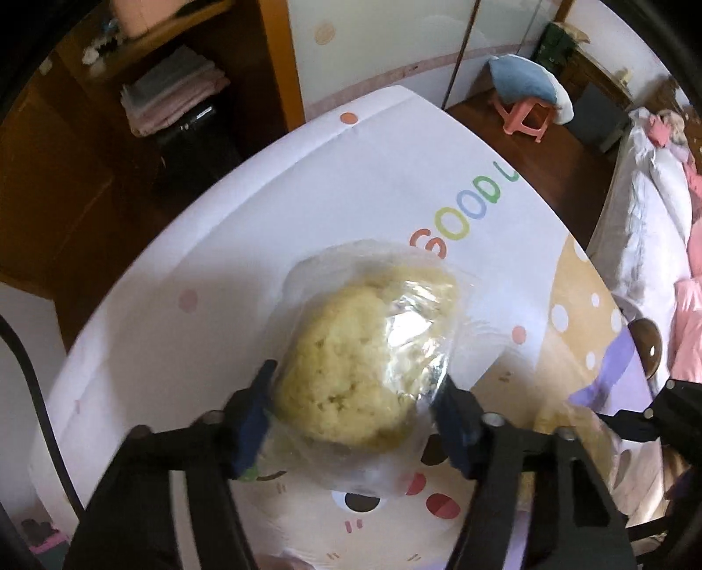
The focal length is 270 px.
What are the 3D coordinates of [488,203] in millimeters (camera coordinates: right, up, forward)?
(85, 58, 143)

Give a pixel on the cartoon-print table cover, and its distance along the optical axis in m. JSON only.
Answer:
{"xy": [272, 219], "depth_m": 0.140}

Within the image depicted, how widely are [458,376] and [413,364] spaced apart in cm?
4.4

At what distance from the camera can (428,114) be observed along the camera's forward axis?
0.159 meters

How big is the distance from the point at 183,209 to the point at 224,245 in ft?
2.947

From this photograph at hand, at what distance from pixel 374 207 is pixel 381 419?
0.348ft

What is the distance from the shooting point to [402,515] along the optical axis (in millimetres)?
107

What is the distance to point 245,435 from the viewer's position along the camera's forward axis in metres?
0.073

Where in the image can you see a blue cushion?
(521, 79)

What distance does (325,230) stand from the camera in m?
0.138

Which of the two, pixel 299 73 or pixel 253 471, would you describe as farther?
pixel 299 73

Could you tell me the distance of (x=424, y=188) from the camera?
144 millimetres

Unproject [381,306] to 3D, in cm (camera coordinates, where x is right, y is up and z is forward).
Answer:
(1.2, -0.3, 9.8)

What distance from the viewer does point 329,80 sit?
0.488 m

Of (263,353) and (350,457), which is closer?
(350,457)

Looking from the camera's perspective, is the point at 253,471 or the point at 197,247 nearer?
the point at 253,471

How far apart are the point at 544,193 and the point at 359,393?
1.335 m

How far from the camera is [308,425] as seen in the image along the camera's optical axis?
3.50 inches

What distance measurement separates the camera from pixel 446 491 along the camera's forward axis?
0.361ft
